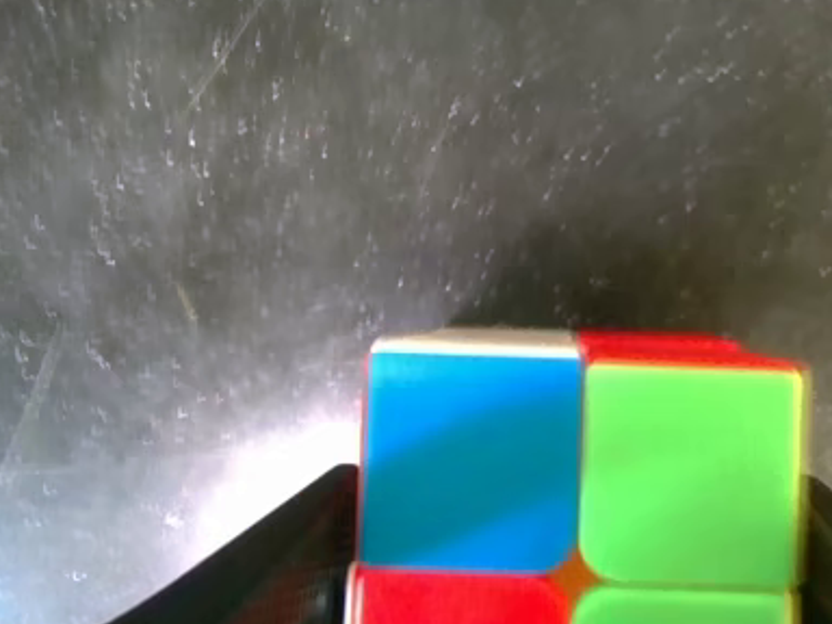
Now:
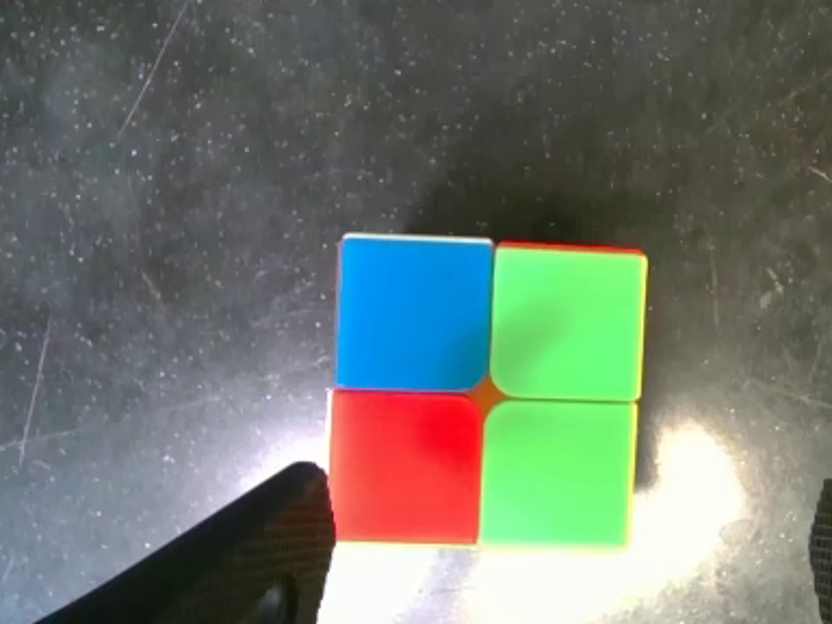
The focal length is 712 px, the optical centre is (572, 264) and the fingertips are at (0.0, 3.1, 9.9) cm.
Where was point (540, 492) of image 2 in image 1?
out of view
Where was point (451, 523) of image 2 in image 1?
out of view
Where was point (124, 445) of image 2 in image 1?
[122, 495]
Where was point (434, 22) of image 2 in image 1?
[569, 28]
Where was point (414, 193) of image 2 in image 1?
[518, 233]
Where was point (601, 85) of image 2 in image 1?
[765, 128]
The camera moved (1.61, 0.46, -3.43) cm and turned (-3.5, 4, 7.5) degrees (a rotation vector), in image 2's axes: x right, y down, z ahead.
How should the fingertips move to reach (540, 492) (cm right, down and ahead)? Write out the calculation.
In image 1: out of view, so can't triangulate
Depth by eye ~ 12.2 cm
Right of the camera = (x - centre x) * depth / focal length = (540 - 572) * 12.2 / 712 = -0.5 cm
Down from the camera = (y - centre y) * depth / focal length = (492 - 264) * 12.2 / 712 = 3.9 cm
From the fingertips = (right, down, depth) - fingertips = (-0.5, 3.9, 12.2) - (0.0, 3.1, 9.9) = (-0.5, 0.8, 2.3) cm
Between the fingers? no
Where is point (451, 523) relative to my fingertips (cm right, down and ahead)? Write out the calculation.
In image 1: out of view, so can't triangulate
Depth by eye ~ 12.1 cm
Right of the camera = (x - centre x) * depth / focal length = (451 - 572) * 12.1 / 712 = -2.1 cm
Down from the camera = (y - centre y) * depth / focal length = (523 - 264) * 12.1 / 712 = 4.4 cm
From the fingertips = (right, down, depth) - fingertips = (-2.1, 4.4, 12.1) - (0.0, 3.1, 9.9) = (-2.1, 1.3, 2.2) cm
Between the fingers? no
